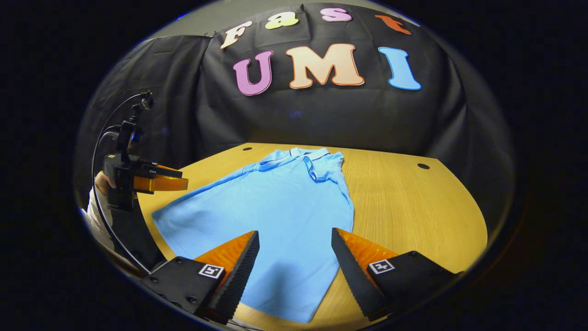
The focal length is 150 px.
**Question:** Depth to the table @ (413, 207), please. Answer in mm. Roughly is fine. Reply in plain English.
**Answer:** Along the camera's viewing axis, the table @ (413, 207) is 234 millimeters out.

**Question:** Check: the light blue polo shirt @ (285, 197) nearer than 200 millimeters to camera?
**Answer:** No.

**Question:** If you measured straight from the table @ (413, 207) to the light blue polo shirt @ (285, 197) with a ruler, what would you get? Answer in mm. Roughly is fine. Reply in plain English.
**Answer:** The table @ (413, 207) and the light blue polo shirt @ (285, 197) are 304 millimeters apart.

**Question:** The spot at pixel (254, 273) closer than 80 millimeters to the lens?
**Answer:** No.

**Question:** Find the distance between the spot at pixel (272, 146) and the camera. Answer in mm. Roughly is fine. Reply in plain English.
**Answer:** The spot at pixel (272, 146) appears at a camera distance of 790 millimeters.

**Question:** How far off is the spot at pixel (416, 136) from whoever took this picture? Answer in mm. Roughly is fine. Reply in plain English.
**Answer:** From the viewpoint of this photo, the spot at pixel (416, 136) is 506 millimeters away.

